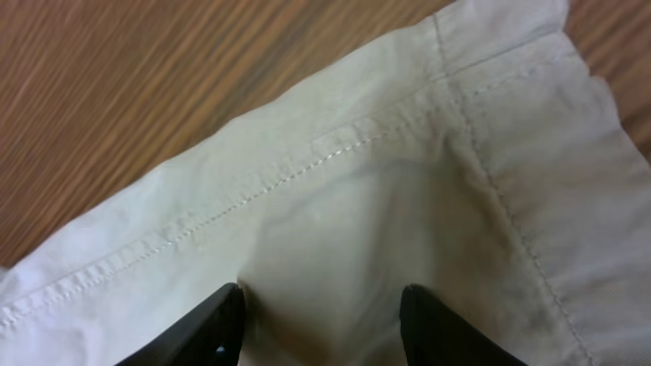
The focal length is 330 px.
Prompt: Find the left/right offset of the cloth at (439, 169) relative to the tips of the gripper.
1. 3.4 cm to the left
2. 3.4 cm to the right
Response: 2

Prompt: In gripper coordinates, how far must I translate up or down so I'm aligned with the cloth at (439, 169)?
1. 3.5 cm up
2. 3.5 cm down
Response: 1

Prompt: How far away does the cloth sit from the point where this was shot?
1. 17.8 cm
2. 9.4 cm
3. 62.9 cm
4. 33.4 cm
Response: 2

